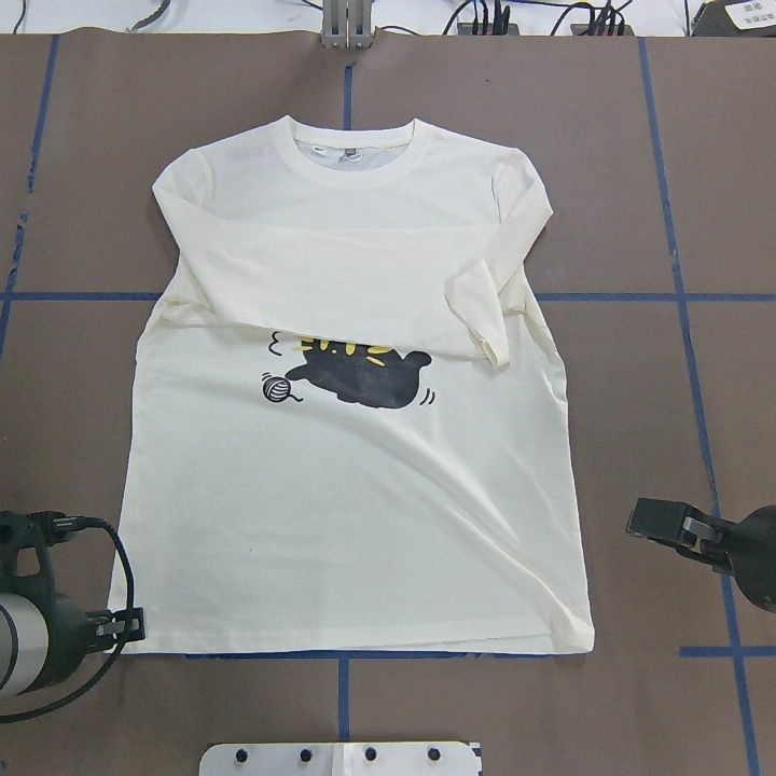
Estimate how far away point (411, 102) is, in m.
1.00
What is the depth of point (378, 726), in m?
0.73
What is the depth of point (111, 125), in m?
0.98
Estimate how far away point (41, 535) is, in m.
0.59
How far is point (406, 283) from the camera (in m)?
0.90
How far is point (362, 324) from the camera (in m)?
0.88
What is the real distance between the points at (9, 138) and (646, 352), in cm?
84.3
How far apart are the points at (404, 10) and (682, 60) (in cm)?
43.6
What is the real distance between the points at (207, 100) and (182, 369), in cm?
38.5
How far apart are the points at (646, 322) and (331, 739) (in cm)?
57.7
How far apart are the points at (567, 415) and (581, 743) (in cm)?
33.4
